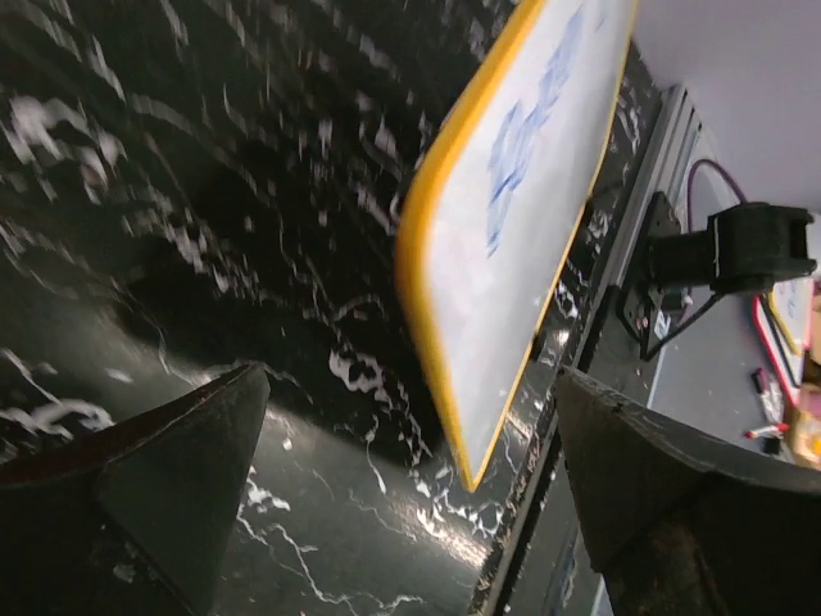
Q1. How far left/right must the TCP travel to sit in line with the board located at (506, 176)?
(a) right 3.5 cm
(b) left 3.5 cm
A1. a

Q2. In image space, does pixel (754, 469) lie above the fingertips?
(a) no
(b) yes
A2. a

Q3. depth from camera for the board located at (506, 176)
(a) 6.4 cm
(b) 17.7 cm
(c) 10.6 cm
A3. b

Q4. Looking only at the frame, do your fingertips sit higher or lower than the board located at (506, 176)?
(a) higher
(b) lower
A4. b

